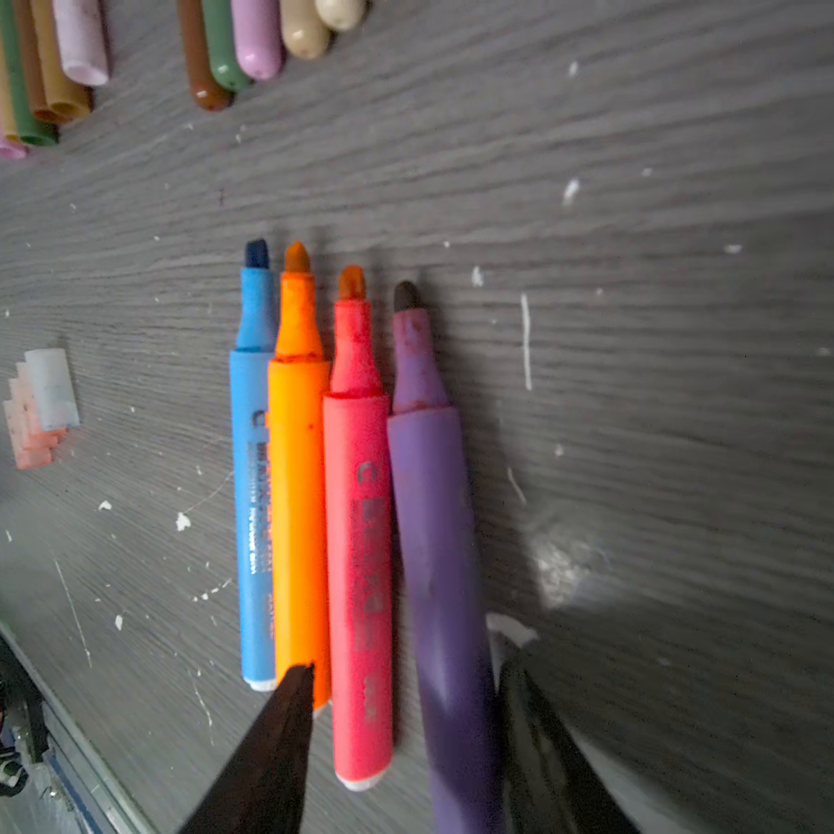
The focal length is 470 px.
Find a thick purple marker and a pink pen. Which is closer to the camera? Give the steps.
Thick purple marker: pixel (435, 519), depth ≈ 9.2 cm
Pink pen: pixel (78, 53), depth ≈ 15.2 cm
Comparison: 9.2 < 15.2
Answer: thick purple marker
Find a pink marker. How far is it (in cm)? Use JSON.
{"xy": [259, 50], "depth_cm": 10.6}
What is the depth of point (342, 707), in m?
0.119
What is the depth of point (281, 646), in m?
0.130
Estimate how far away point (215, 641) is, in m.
0.181
